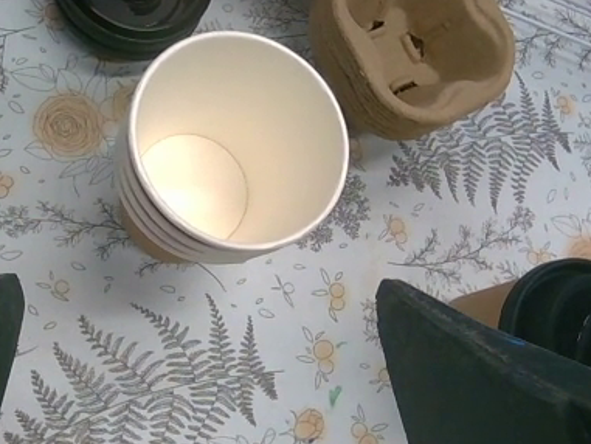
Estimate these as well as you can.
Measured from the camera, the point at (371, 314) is 385 millimetres away.
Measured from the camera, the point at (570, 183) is 468 millimetres away.
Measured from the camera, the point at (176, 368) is 332 millimetres away.
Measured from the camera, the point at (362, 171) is 403 millimetres away.
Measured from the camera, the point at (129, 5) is 335 millimetres away.
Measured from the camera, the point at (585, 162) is 478 millimetres away.
